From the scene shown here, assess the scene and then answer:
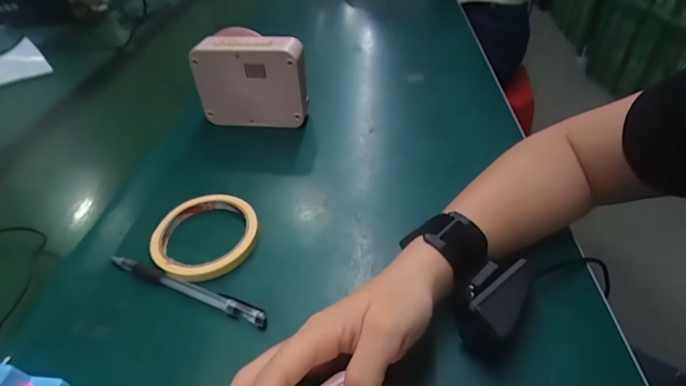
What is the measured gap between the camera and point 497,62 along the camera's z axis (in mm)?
1019

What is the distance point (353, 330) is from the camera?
0.208 m

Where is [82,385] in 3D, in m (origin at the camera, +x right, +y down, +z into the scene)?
(-0.177, 0.130, 0.262)

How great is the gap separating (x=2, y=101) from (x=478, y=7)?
109.5 centimetres

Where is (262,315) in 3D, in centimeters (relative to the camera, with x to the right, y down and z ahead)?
(-6.0, 9.1, 28.6)

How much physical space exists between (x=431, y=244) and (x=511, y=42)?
0.924m

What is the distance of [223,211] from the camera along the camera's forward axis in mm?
387

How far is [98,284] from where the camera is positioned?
1.070ft

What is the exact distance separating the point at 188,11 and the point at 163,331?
3.615ft

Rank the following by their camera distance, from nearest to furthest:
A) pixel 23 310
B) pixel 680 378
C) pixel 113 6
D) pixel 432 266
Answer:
pixel 432 266 < pixel 23 310 < pixel 680 378 < pixel 113 6

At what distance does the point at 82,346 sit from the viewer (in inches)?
11.28

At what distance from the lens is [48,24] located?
2.858ft

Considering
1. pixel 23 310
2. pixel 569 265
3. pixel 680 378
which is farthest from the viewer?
pixel 680 378

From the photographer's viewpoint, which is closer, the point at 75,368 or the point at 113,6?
the point at 75,368

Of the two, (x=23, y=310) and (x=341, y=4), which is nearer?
(x=23, y=310)

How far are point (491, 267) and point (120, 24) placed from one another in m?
1.007

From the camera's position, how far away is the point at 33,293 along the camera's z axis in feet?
1.154

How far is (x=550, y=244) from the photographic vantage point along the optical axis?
316 millimetres

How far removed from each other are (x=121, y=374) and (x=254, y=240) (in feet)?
0.444

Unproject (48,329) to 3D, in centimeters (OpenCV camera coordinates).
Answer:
(-23.4, 10.8, 30.7)

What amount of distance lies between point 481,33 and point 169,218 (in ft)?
2.740

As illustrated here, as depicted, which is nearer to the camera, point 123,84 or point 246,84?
point 246,84

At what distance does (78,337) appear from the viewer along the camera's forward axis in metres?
0.293
